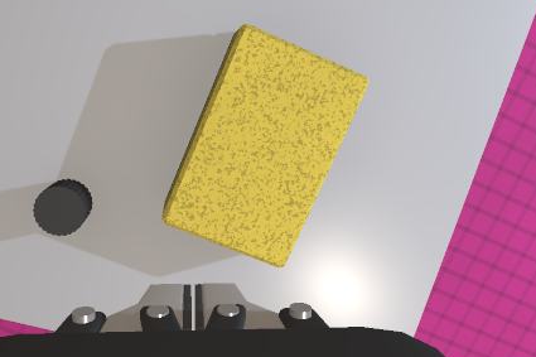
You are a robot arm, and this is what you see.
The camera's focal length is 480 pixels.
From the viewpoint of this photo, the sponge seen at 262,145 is 21.6 centimetres away.
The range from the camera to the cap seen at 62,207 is 22.9 centimetres.
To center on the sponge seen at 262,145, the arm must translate right.
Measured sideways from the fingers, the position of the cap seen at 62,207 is 6.2 centimetres to the left.
